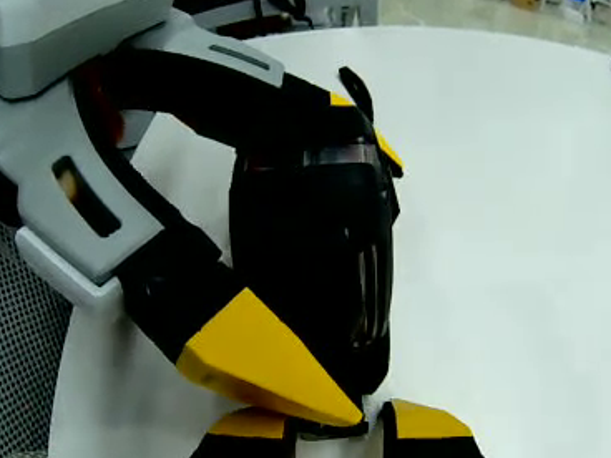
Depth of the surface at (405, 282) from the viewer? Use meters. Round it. Approximately 0.16 m.
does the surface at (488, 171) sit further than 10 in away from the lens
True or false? False
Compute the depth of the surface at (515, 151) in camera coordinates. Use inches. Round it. The depth is 8 in.
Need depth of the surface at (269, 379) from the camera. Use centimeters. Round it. Close to 8 cm.
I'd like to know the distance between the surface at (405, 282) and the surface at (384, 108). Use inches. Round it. approx 6 in
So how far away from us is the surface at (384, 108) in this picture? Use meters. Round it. That's 0.26 m.
